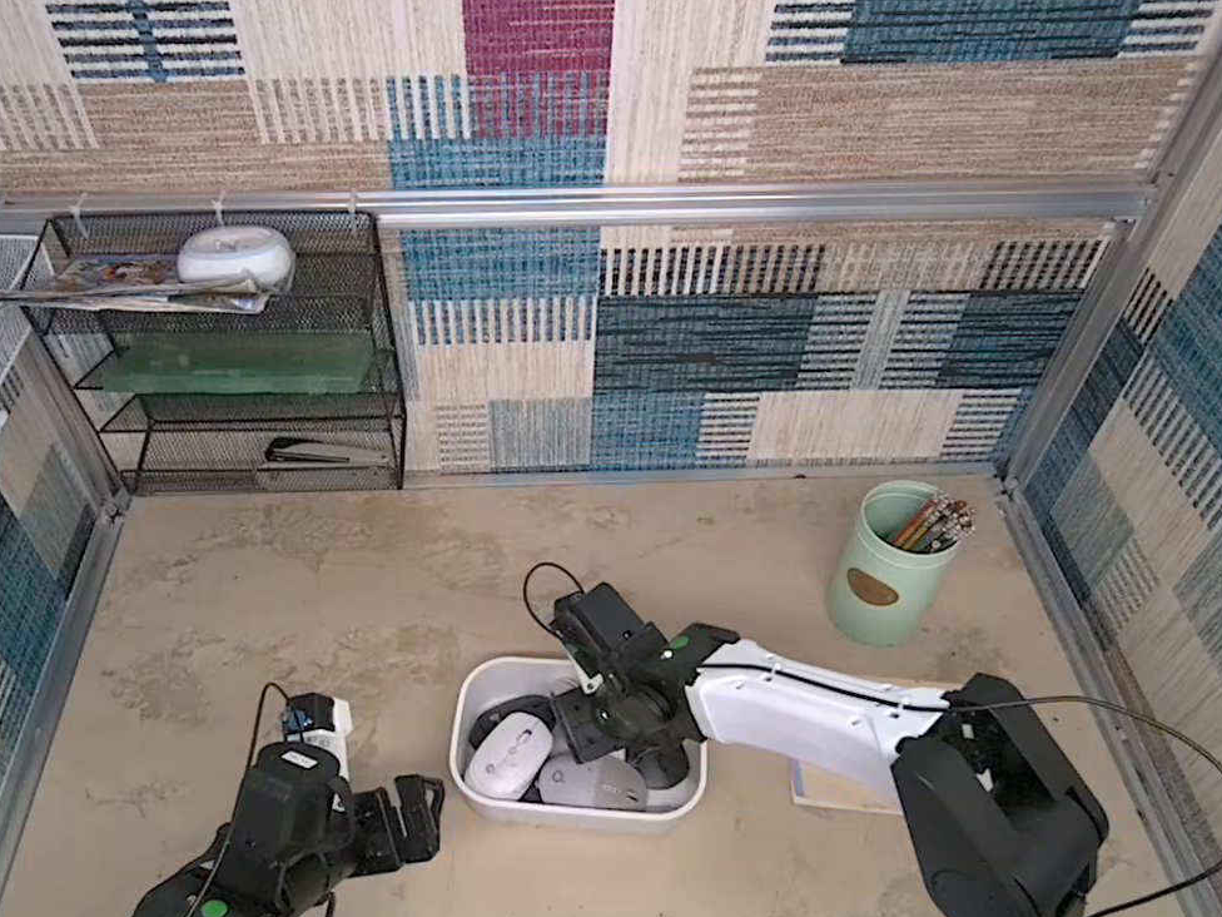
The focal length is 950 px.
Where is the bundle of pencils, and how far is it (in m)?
(940, 523), 0.939 m
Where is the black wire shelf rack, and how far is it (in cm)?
(179, 414), 117.1 cm
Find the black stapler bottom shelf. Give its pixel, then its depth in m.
(316, 451), 1.105 m
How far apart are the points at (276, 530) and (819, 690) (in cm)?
77.4
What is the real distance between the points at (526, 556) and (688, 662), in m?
0.489
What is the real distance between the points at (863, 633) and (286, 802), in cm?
69.8
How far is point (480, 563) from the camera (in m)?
1.143
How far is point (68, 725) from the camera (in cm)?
101.4
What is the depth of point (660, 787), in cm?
94.8
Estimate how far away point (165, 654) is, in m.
1.070
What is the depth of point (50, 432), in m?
1.142
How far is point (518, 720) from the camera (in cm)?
93.6
